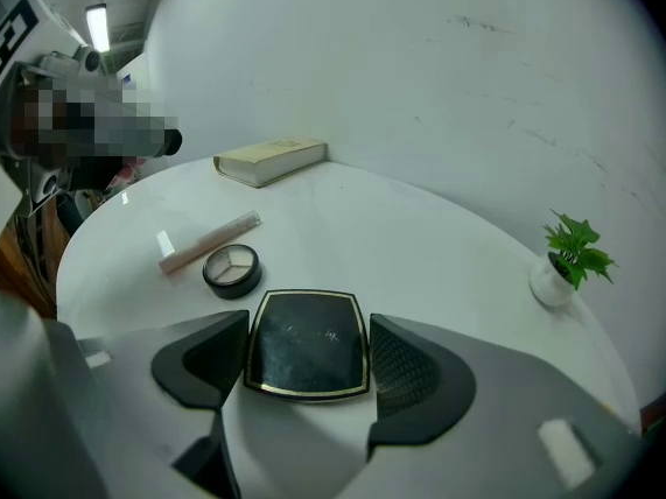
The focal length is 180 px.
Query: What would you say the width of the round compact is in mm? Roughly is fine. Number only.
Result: 47
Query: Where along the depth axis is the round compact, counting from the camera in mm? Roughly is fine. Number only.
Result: 139
